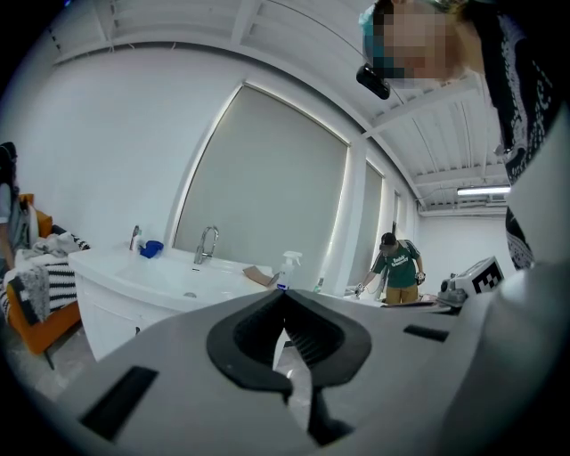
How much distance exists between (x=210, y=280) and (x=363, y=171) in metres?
2.030

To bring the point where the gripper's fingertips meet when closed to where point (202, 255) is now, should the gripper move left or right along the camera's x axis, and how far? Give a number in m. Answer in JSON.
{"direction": "left", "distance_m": 0.511}

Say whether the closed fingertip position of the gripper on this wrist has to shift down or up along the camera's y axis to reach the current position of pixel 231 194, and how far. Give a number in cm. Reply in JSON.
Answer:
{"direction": "up", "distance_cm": 30.3}

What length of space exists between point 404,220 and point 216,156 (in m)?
3.359

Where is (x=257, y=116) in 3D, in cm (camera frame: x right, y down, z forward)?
(-25.9, -108.8, 111.2)

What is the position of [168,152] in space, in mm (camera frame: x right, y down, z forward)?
(-783, -492, 679)

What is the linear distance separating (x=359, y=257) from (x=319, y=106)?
2.081 metres

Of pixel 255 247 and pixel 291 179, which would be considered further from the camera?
pixel 291 179

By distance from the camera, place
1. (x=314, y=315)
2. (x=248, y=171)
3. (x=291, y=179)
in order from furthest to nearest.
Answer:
1. (x=291, y=179)
2. (x=248, y=171)
3. (x=314, y=315)

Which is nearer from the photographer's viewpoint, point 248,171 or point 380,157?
point 248,171

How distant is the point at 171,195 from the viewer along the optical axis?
711 millimetres

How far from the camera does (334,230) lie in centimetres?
157.2

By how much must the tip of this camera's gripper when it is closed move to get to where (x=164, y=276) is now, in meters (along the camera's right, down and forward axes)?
(-0.634, 0.219, 0.429)

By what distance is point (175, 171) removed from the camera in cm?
71.1

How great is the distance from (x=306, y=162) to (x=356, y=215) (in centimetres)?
84.7

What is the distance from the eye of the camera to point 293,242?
1323mm

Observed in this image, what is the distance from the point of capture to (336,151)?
5.157 feet

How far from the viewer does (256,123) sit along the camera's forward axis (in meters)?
1.112

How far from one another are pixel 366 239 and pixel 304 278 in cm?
120.2

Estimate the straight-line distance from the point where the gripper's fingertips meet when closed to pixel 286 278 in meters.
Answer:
0.519

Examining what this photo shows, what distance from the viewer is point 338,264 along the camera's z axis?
1.411 meters

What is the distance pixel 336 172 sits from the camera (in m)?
1.567

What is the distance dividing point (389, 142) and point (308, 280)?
96.20 inches

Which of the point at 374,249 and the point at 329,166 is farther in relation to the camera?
the point at 374,249

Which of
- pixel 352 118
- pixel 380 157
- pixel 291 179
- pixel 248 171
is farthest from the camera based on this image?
pixel 380 157

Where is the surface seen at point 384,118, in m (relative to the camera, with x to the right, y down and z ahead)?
(1.317, -1.404, 1.223)

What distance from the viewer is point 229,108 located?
98.8cm
